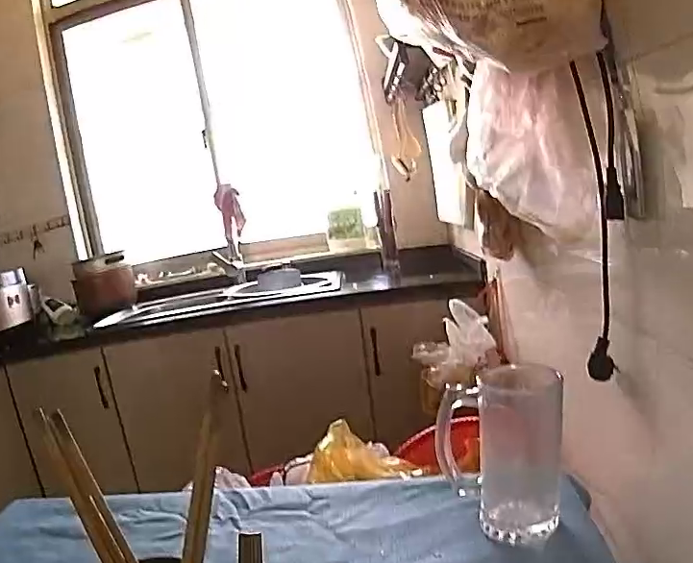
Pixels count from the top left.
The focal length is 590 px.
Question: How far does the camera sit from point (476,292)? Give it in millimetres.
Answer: 1524

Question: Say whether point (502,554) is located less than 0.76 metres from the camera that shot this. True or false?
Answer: True

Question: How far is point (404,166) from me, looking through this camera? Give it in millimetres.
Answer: 1938

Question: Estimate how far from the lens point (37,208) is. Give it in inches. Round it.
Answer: 82

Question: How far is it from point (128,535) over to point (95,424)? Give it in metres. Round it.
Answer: 1.18

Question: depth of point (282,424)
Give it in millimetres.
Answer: 1603

